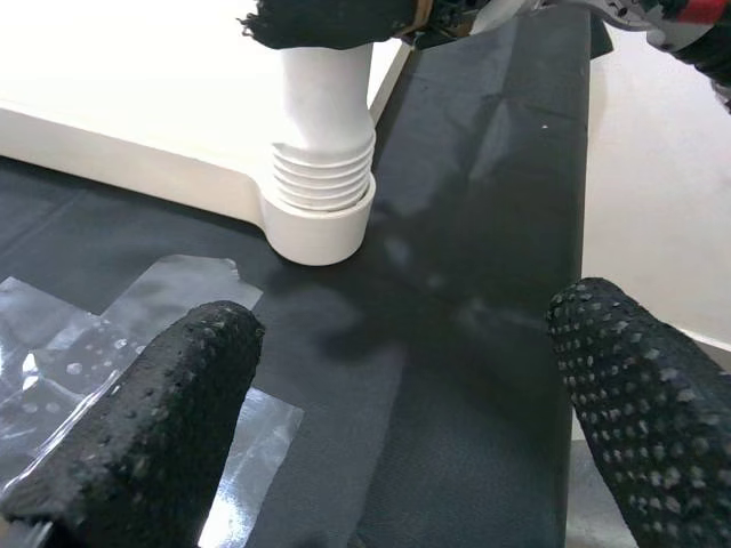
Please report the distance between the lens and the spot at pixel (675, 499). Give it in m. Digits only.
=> 0.062
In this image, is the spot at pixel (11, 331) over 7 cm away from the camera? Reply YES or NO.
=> YES.
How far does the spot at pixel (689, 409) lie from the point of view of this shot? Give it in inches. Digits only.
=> 2.4
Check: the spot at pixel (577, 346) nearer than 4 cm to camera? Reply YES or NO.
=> NO.
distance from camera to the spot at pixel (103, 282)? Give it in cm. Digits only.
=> 20.7
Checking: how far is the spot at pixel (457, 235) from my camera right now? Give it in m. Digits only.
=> 0.259
